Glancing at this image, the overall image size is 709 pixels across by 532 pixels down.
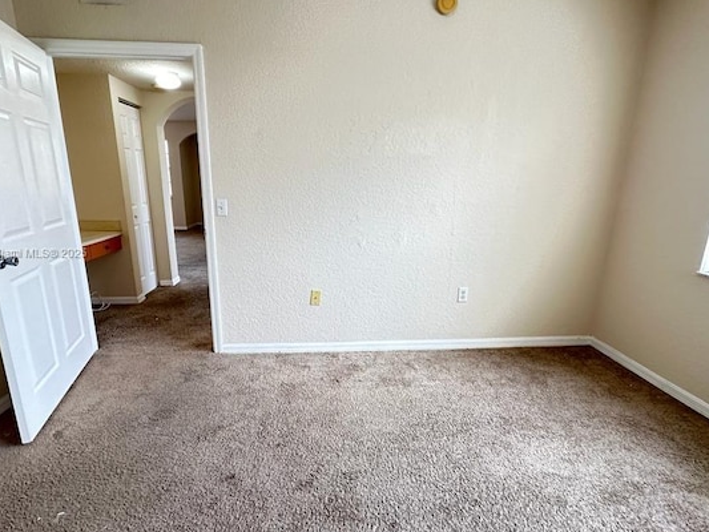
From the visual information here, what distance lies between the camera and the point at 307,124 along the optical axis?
2208mm

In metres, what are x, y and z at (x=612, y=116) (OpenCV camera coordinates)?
(1.76, -1.04, 2.40)

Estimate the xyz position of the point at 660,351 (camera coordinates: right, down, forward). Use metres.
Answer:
(1.95, 0.54, 2.31)

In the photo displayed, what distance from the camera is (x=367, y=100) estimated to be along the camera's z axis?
222cm

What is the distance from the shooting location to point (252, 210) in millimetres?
2305

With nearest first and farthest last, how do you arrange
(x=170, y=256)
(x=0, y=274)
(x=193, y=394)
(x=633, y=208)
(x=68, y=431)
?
1. (x=0, y=274)
2. (x=68, y=431)
3. (x=193, y=394)
4. (x=633, y=208)
5. (x=170, y=256)

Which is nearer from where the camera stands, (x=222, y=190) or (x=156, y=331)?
(x=222, y=190)

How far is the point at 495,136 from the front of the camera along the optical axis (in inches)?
93.1

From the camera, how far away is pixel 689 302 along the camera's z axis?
2.13 m

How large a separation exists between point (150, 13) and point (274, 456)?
259cm

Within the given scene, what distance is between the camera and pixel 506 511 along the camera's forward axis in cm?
143

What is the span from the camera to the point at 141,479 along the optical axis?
1.48 metres

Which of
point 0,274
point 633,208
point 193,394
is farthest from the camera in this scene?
point 633,208

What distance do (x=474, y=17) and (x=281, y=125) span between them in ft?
4.62

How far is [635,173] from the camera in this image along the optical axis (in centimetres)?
243

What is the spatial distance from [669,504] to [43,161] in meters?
3.46

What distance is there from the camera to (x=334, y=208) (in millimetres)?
2373

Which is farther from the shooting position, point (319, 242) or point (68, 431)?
point (319, 242)

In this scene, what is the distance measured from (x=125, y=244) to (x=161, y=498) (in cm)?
270

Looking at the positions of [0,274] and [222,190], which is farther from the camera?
[222,190]

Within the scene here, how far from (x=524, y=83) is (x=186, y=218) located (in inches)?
313

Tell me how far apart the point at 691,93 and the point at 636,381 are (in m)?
1.81

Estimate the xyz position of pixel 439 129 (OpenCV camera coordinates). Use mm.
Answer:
(568, -930, 2316)
